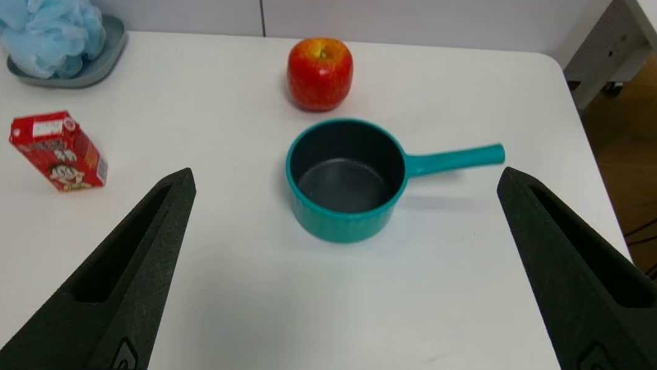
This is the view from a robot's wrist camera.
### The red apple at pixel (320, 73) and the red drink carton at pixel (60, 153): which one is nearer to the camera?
The red drink carton

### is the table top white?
yes, it's white

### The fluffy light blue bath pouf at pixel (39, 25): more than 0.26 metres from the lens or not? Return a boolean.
True

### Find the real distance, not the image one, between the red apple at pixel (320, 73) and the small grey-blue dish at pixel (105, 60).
0.288 metres

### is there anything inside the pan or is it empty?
it's empty

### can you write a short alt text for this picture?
a robot gripper reaches over a white table with a teal saucepan, a red apple, a small red carton and a blue mesh puff in a dish.

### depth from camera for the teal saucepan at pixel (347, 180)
0.437 metres

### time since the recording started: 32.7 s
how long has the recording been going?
32.7 s

